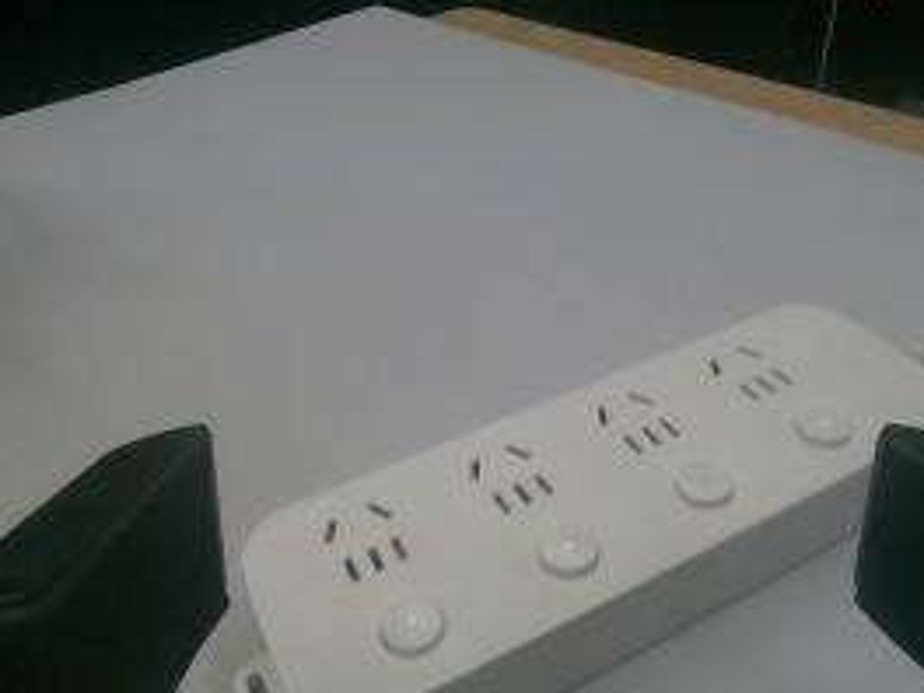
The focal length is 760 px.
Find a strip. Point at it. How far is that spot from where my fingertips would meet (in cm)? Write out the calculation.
Where the fingertips would meet: pixel (517, 457), depth ≈ 11.2 cm
Strip: pixel (593, 502), depth ≈ 19.7 cm
Forward = object depth − fingertip depth = 19.7 − 11.2 = 8.5 cm
Right of the fingertips ≈ 2.6 cm
Down from the fingertips ≈ 1.7 cm
Straight-line distance = √(forward² + right² + down²) = √(8.5² + 2.6² + 1.7²) = 9.0 cm
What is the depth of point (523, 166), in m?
0.414
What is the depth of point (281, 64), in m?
0.577
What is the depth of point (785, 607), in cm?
20.5
